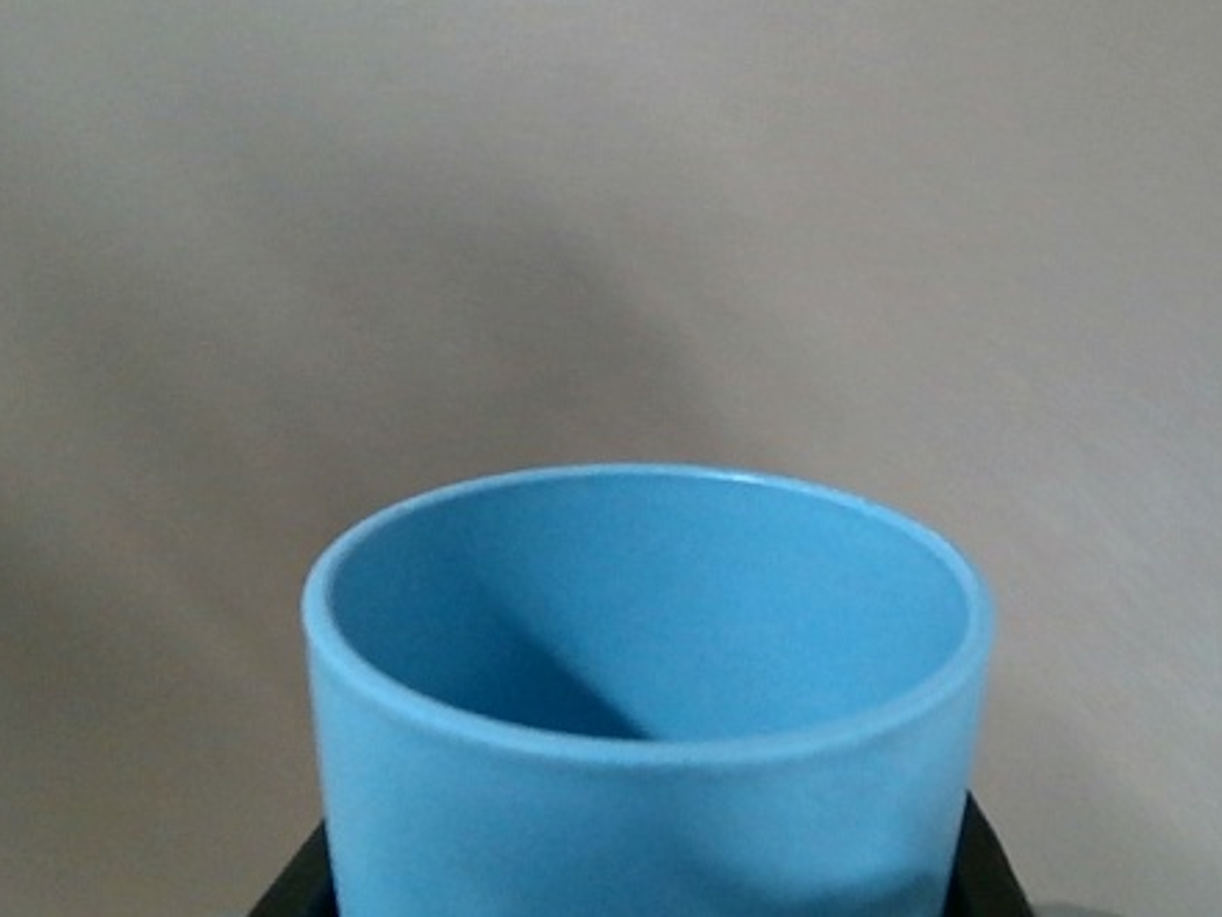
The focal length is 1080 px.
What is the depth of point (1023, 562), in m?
0.29
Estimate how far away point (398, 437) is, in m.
0.31
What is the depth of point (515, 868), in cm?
9.8
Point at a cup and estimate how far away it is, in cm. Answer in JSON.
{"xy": [645, 709], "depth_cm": 16.1}
